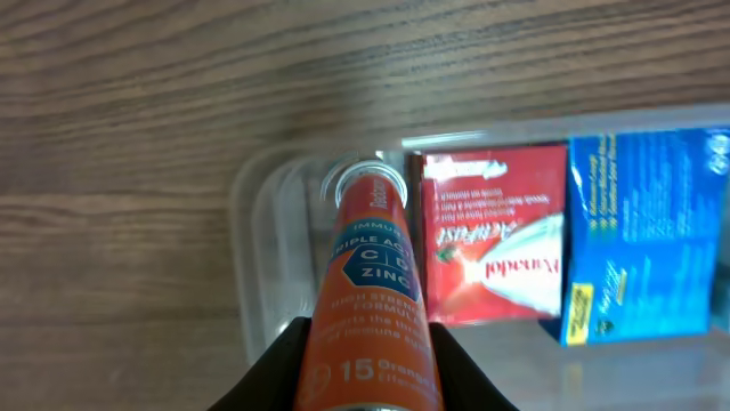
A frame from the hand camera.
- Need depth of the orange tube @ 370,274 from the camera. (Unit: m)
- 0.091 metres.
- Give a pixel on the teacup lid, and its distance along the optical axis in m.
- No teacup lid in view.
- Can you see the red box?
- Yes.
- Report the point-to-point distance between point 520,376 and point 638,256. (Unit: m)
- 0.108 metres.
